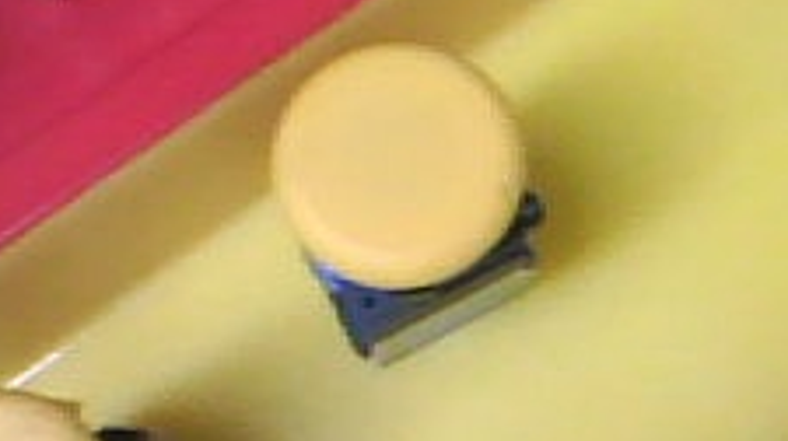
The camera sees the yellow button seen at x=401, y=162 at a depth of 26 cm.
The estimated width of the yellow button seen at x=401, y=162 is 4 cm.
